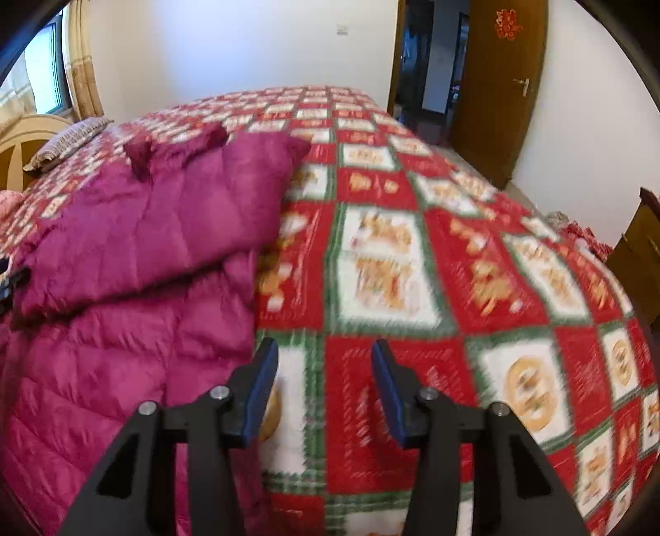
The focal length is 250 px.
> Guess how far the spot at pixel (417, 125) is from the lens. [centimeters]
288.4cm
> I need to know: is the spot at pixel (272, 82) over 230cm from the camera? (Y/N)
N
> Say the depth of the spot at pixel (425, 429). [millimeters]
63mm
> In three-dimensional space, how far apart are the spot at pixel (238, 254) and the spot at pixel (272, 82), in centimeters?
214.1cm
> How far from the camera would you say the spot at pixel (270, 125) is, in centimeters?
47.4cm
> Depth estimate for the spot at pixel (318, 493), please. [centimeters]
9.8cm
